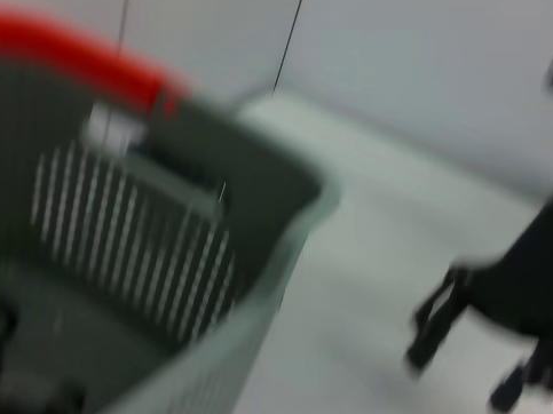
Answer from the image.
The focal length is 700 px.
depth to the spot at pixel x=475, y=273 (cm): 42.0
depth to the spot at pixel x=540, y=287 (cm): 40.2
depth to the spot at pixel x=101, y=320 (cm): 47.1
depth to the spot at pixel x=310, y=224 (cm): 31.1
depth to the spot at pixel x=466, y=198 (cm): 84.3
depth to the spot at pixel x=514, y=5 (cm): 80.2
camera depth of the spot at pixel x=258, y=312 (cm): 30.0
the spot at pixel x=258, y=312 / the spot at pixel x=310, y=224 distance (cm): 4.6
